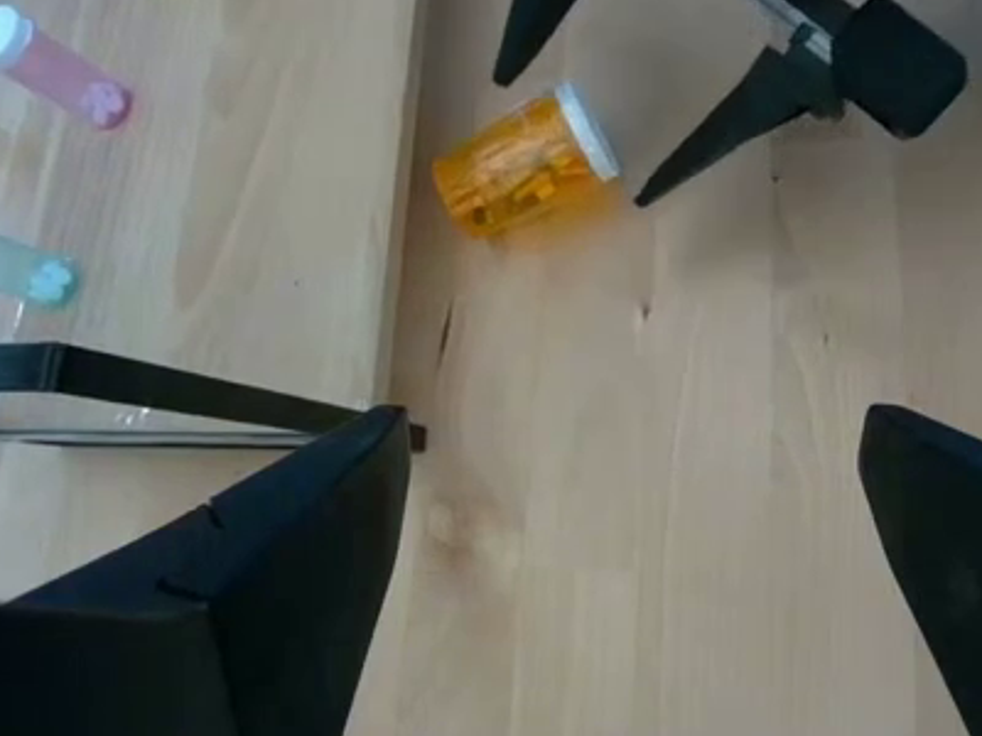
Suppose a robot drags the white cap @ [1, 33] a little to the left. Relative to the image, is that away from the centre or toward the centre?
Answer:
away from the centre
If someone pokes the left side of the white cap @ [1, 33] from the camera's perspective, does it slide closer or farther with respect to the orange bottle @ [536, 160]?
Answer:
closer
